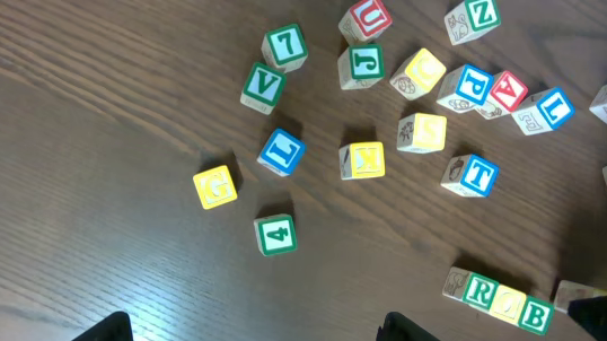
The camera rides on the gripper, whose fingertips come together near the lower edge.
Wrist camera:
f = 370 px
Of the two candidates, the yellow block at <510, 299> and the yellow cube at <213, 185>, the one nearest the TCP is the yellow cube.
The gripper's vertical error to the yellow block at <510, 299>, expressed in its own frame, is 6.1 in down.
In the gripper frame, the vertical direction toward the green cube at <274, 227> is down.
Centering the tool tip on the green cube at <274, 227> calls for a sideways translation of 0.7 in to the right.
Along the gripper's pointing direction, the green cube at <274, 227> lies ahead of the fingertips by 7.9 in.
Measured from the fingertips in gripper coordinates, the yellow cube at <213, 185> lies 1.3 in to the left, 1.9 in down and 8.3 in forward.
